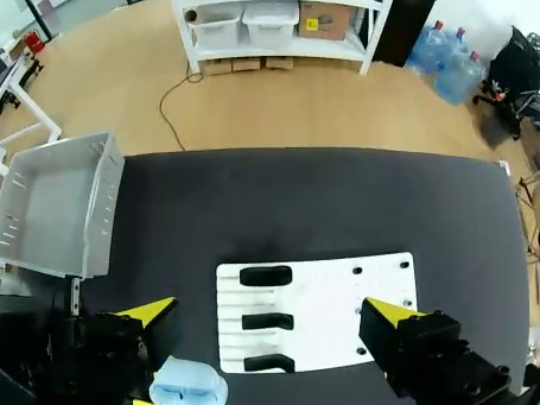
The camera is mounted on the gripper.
Q: the camera and the surface at column 305, row 84 more than 63 cm apart? Reply YES or NO.
A: YES.
Q: the camera and the surface at column 229, row 32 more than 200 cm apart? Reply YES or NO.
A: NO.
Q: the camera and the surface at column 297, row 213 more than 90 cm apart? Reply YES or NO.
A: NO.
Q: the camera and the surface at column 400, row 182 more than 50 cm apart? Reply YES or NO.
A: NO.
